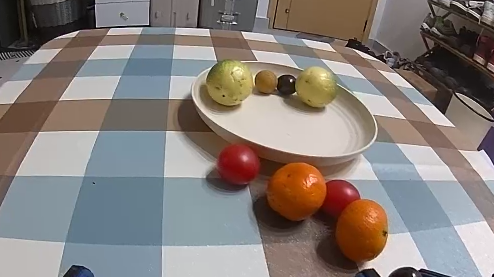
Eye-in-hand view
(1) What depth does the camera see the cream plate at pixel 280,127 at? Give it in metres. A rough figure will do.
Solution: About 0.31 m.
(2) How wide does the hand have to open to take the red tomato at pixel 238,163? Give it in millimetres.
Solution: Somewhere near 31 mm.
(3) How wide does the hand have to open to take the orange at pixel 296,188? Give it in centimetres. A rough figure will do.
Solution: That'd be about 4 cm.
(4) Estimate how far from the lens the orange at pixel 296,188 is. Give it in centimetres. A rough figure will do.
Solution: Estimated at 20 cm.
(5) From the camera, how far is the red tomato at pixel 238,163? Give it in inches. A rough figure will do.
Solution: Roughly 9 in.
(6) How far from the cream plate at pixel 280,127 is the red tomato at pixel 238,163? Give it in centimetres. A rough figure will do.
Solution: About 10 cm.
